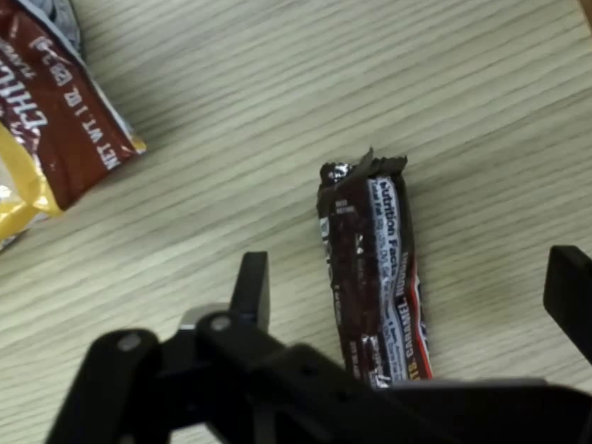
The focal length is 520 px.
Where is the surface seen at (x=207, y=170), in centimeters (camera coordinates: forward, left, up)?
(21.1, 3.6, 2.1)

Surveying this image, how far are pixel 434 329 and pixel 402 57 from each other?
0.110m

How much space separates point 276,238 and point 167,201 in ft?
0.154

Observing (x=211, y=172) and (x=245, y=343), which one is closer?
(x=245, y=343)

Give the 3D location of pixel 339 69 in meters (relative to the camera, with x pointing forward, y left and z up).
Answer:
(0.208, -0.018, 0.061)

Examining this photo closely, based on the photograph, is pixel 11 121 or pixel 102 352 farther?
pixel 11 121

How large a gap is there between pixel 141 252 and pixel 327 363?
13.6 centimetres

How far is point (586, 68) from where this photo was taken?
202mm

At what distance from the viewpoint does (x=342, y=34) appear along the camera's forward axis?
8.16 inches

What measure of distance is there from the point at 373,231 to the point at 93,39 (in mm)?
137

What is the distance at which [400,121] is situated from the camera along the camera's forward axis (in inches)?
8.13

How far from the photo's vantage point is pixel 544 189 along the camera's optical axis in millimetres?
204

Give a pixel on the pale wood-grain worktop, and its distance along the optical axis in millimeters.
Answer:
(490, 104), 204 millimeters

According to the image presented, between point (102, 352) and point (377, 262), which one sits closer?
point (102, 352)

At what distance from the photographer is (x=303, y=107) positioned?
209 mm

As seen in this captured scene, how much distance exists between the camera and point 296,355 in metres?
0.097

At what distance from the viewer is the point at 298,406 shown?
0.281 ft

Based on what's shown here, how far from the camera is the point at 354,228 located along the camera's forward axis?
0.184m
